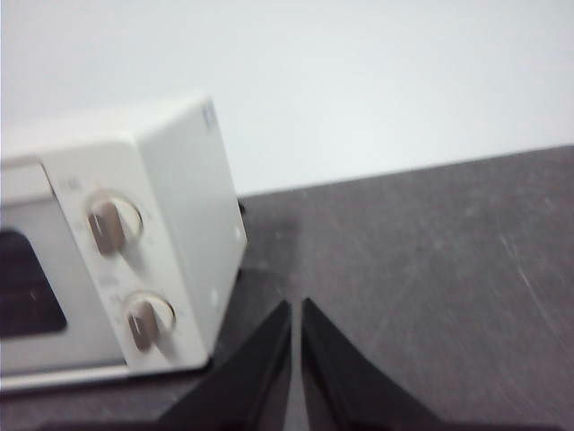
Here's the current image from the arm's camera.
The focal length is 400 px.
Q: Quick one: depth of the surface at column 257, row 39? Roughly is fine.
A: 65 cm
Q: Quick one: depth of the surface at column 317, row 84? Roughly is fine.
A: 68 cm
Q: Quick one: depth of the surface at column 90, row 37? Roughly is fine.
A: 65 cm
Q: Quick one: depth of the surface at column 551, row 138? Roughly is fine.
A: 72 cm
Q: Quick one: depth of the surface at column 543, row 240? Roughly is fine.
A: 45 cm
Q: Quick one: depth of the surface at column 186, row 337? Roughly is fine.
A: 31 cm
